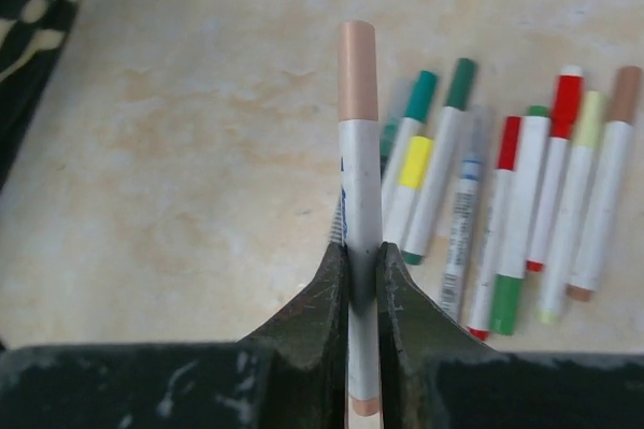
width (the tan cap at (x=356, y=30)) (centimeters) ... 1.1
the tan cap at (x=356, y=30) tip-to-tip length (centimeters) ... 3.0
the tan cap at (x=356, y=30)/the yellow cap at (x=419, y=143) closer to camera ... tan cap
